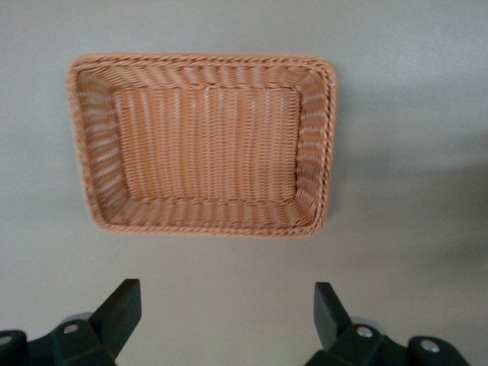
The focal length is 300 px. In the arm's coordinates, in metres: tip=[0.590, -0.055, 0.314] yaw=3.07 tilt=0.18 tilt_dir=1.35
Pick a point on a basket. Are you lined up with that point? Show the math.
Basket: at (199, 144)
Where the gripper would land: (244, 174)
Gap right in the image ~ -0.068 m
Gap up in the image ~ 0.048 m
Image right, in the arm's axes = (cos(yaw), sin(yaw)) = (cos(3.07), sin(3.07)) = (-0.997, 0.072)
Image up, in the arm's axes = (-sin(yaw), cos(yaw)) = (-0.072, -0.997)
Move = gap right * image right + gap up * image up = -0.068 * (-0.997, 0.072) + 0.048 * (-0.072, -0.997) = (0.064, -0.053) m
Target = tip + move = (0.590, -0.055) + (0.064, -0.053) = (0.654, -0.108) m
Distance to move = sqrt(0.064**2 + (-0.053)**2) = 0.083 m
Lined up (within 0.02 m)? 0.083 >= 0.02, so no
